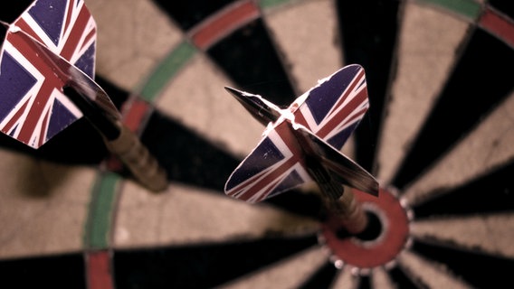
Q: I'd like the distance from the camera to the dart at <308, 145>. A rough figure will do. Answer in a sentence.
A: The dart at <308, 145> sits 21 cm from the camera.
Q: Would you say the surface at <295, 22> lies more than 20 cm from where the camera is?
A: Yes
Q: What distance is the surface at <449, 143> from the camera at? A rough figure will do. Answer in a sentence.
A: In this image, the depth of the surface at <449, 143> is roughly 28 cm.
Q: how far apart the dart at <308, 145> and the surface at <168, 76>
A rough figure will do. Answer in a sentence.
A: The estimated distance from the surface at <168, 76> to the dart at <308, 145> is 11 cm.
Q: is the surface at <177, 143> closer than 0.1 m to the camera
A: No
